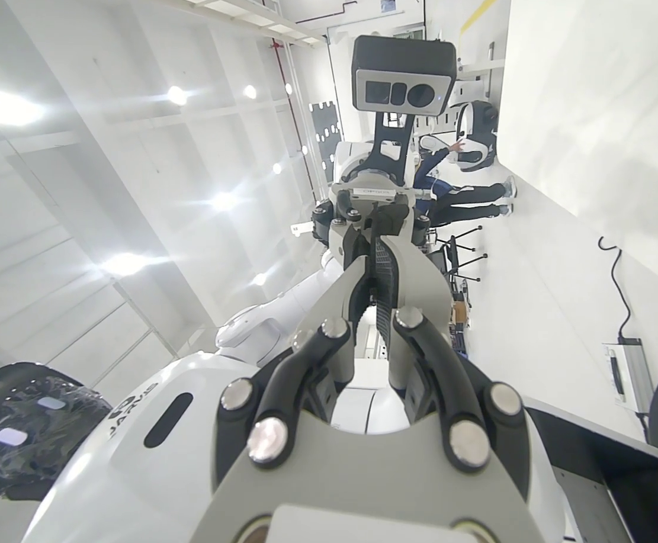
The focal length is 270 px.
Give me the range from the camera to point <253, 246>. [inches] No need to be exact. 210
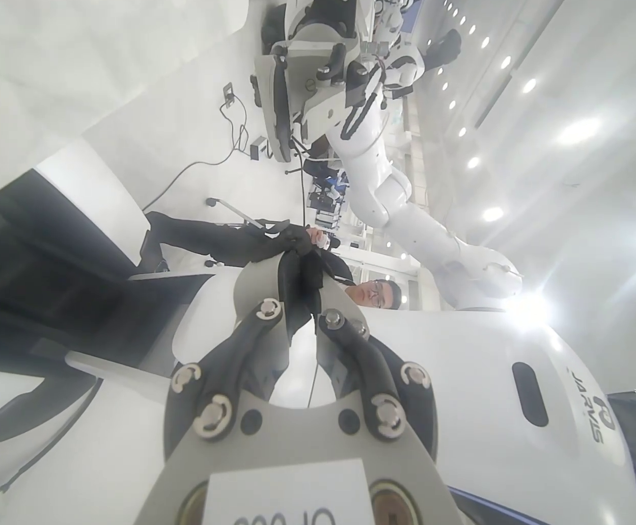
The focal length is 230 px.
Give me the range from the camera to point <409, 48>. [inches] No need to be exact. 66
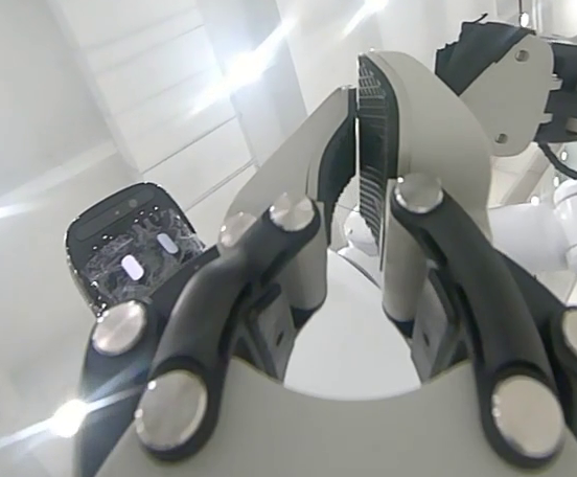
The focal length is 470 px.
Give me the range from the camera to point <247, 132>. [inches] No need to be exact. 188
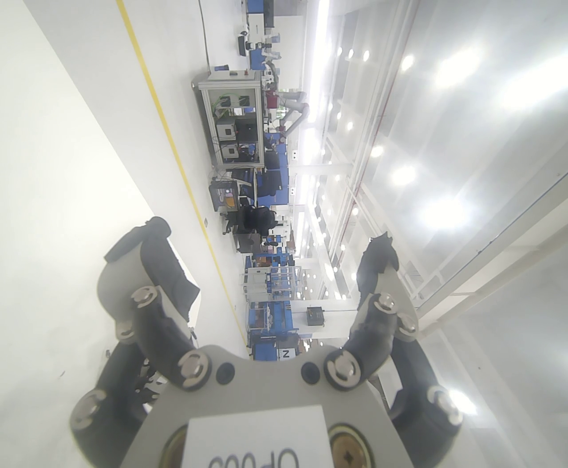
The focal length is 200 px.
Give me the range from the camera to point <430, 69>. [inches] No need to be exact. 133
